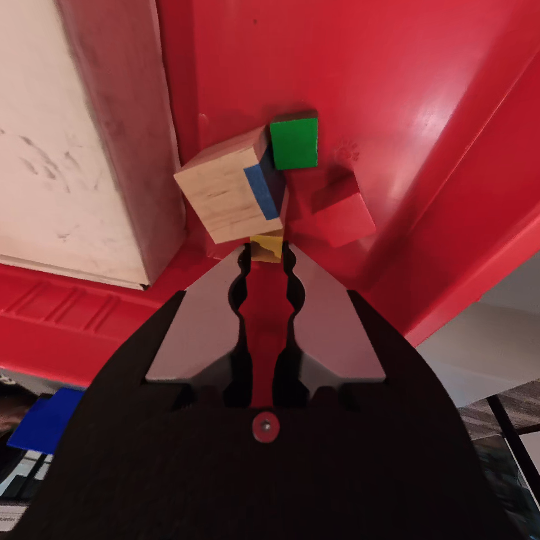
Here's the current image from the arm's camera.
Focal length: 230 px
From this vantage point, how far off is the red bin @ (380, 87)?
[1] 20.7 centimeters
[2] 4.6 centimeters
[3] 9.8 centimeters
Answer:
[3] 9.8 centimeters
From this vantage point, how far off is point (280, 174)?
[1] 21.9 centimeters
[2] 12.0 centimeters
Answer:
[2] 12.0 centimeters
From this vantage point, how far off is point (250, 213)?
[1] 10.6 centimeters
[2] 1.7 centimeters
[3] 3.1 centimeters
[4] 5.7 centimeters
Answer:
[1] 10.6 centimeters
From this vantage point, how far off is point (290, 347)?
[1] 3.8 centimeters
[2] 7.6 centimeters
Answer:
[2] 7.6 centimeters
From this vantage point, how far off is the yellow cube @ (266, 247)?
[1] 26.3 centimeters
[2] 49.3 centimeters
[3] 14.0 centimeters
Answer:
[3] 14.0 centimeters
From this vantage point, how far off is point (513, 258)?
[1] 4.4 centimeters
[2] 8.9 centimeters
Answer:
[2] 8.9 centimeters
